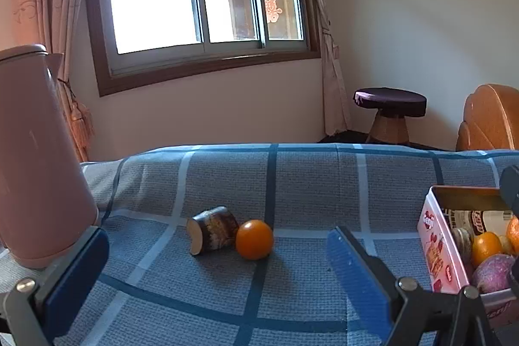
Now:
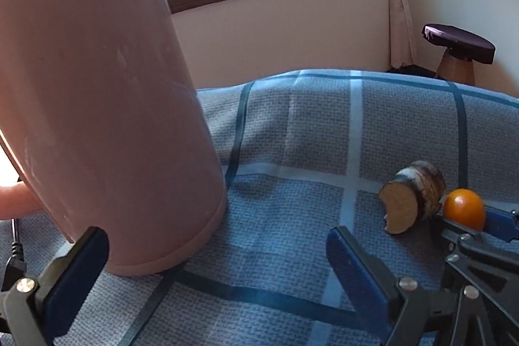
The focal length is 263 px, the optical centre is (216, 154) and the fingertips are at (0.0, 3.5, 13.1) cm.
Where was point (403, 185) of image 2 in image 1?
[196, 222]
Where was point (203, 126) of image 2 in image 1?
[84, 187]
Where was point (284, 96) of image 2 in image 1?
[140, 166]
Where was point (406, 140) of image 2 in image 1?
[218, 190]
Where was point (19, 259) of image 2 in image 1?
out of view
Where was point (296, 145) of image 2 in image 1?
[143, 198]
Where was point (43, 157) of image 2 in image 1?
[0, 199]
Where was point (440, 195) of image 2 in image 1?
[231, 228]
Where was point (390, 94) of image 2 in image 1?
[211, 159]
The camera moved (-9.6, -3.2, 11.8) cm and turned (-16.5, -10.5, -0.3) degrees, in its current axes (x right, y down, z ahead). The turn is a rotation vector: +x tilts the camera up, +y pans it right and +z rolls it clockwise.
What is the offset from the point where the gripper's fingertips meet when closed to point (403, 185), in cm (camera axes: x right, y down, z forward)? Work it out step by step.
Same point in image 1: (196, 222)
Lens distortion: too large to triangulate
Estimated depth ≈ 13.3 cm
Right of the camera ≈ 11.7 cm
Down from the camera ≈ 2.0 cm
Offset = (right, down, depth) − fingertips = (11.7, 2.0, 13.3) − (0.0, 3.5, 13.1) = (11.7, -1.5, 0.2) cm
Between the fingers? no
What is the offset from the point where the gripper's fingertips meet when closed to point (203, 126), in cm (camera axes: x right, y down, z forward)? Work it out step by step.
Same point in image 1: (84, 187)
Lens distortion: too large to triangulate
Estimated depth ≈ 17.8 cm
Right of the camera = (x − centre x) × depth ÷ focal length = (203 − 216) × 17.8 ÷ 263 = -0.9 cm
Down from the camera = (y − centre y) × depth ÷ focal length = (126 − 154) × 17.8 ÷ 263 = -1.9 cm
Offset = (right, down, depth) − fingertips = (-0.9, -1.9, 17.8) − (0.0, 3.5, 13.1) = (-0.9, -5.4, 4.7) cm
Between the fingers? no
